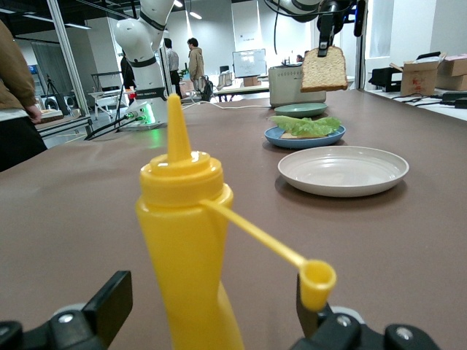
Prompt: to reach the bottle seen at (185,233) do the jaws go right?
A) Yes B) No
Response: B) No

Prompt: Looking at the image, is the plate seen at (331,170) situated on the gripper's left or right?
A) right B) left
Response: A) right

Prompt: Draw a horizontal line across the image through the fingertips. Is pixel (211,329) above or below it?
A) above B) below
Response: B) below

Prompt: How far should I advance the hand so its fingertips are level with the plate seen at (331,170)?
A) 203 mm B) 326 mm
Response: B) 326 mm

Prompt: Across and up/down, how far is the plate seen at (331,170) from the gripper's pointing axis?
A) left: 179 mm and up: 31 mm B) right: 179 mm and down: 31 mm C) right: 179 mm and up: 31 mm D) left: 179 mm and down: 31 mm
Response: C) right: 179 mm and up: 31 mm

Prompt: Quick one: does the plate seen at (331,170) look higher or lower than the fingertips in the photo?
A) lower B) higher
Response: B) higher

